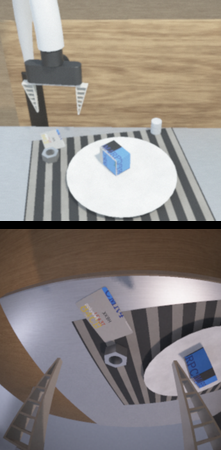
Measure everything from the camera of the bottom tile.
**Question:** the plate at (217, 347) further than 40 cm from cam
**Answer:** No

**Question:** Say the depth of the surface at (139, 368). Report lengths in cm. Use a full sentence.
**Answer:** The camera is separated from the surface at (139, 368) by 26.9 cm.

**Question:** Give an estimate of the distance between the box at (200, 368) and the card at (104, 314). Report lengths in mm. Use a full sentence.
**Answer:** The box at (200, 368) and the card at (104, 314) sit about 184 mm from each other.

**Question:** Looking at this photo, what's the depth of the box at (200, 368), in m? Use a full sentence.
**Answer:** Relative to the camera, the box at (200, 368) sits at a depth of 0.182 m.

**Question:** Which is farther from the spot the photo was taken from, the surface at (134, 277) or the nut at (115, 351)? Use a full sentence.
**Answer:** Comparing the surface at (134, 277) with the nut at (115, 351), the object at greater depth is the nut at (115, 351).

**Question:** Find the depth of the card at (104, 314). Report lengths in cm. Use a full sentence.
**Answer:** The distance from the camera to the card at (104, 314) is 18.8 cm.

